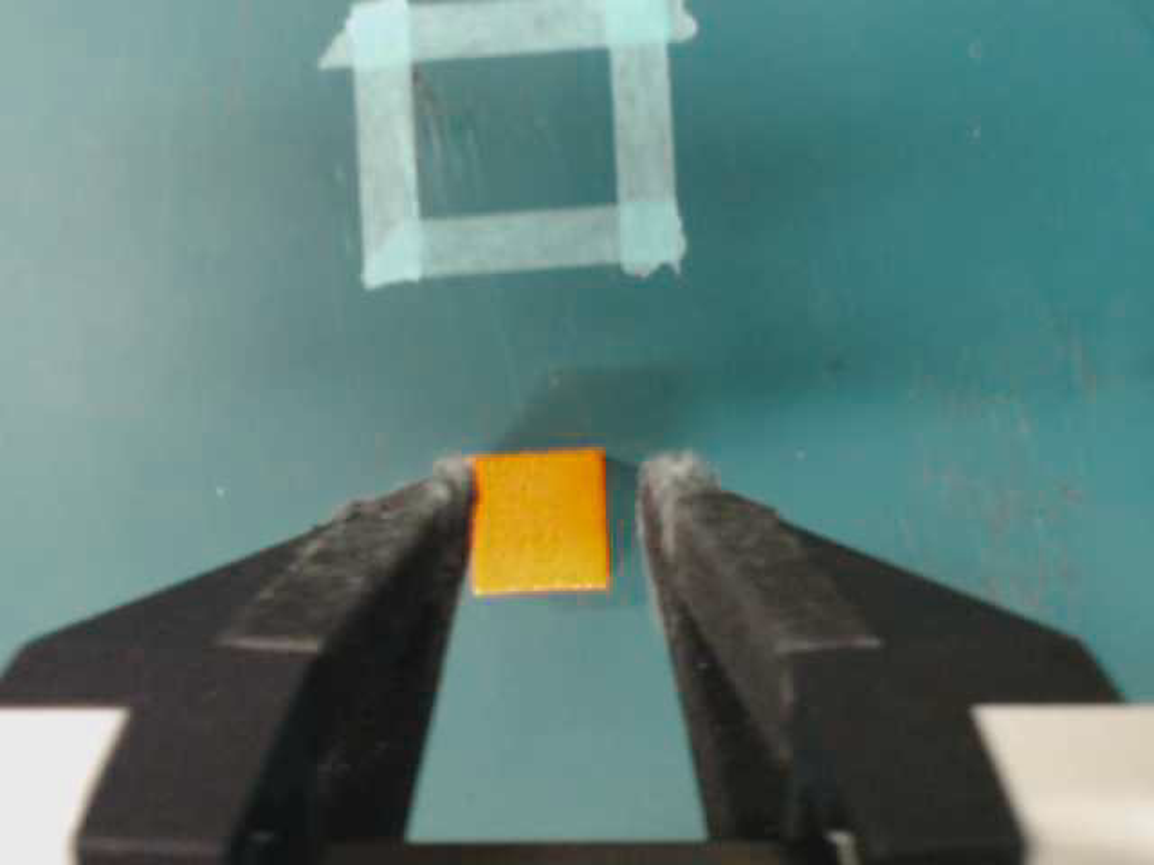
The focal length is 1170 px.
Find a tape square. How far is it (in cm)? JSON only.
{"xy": [522, 146], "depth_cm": 24.4}
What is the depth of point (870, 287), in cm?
24.0
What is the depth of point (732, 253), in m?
0.24
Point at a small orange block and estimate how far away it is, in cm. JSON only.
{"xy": [540, 519], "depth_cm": 20.8}
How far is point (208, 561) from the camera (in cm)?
23.8
